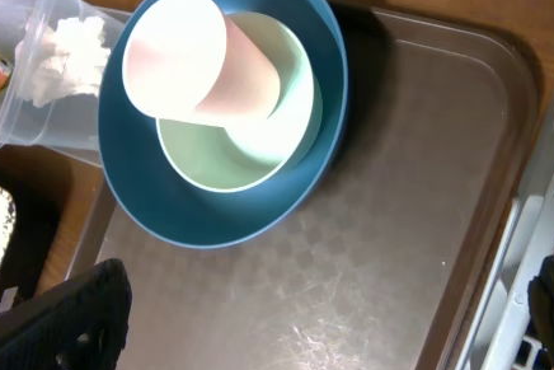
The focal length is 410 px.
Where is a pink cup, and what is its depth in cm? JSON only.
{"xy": [198, 75], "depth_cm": 22.8}
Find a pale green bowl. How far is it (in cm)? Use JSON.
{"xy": [224, 159], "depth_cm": 30.1}
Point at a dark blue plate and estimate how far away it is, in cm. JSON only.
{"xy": [198, 219], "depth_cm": 29.4}
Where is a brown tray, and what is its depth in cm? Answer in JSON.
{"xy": [341, 295], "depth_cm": 27.3}
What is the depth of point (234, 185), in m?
0.265
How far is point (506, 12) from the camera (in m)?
0.262
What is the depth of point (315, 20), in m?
0.278
